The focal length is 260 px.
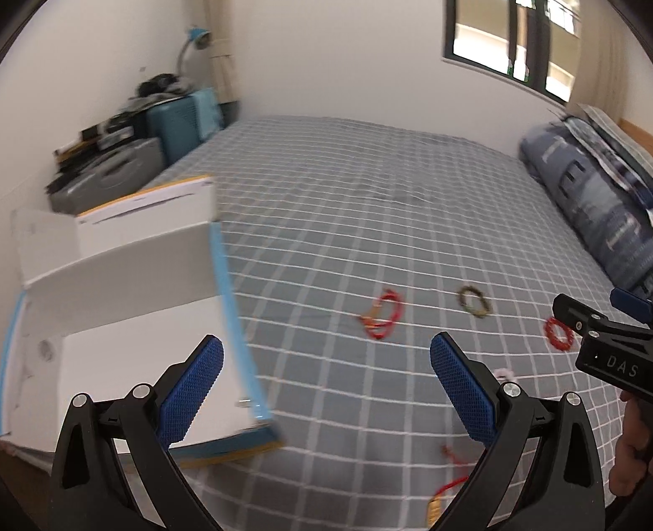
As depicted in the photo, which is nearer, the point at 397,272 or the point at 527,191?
the point at 397,272

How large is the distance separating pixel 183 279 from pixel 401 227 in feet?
1.362

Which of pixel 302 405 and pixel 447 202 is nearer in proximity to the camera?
pixel 302 405

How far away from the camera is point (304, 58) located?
0.880 m

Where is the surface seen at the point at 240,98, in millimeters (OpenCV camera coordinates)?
(-434, -848, 1051)

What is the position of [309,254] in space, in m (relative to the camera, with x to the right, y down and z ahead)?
(-0.027, -0.018, 0.427)

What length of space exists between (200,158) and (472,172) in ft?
3.251

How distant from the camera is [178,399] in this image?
2.62 inches

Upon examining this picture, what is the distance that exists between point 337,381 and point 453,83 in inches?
47.28

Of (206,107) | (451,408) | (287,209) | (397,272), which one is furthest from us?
(206,107)

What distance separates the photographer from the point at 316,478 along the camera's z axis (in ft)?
0.591

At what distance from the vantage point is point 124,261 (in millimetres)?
243

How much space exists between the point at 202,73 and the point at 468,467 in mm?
1539

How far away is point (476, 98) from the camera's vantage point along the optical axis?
0.820 meters

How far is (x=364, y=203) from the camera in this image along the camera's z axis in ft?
1.927

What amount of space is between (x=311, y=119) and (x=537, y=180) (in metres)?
1.063

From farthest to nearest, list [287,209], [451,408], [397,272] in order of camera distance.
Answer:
[287,209]
[397,272]
[451,408]

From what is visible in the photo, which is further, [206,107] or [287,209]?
[206,107]

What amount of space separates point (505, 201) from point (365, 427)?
80.4 cm

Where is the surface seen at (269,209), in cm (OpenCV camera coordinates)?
(-12.4, -12.4, 54.6)

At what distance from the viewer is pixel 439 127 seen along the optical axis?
3.175ft

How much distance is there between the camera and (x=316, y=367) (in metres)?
0.273

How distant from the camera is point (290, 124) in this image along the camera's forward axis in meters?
0.994
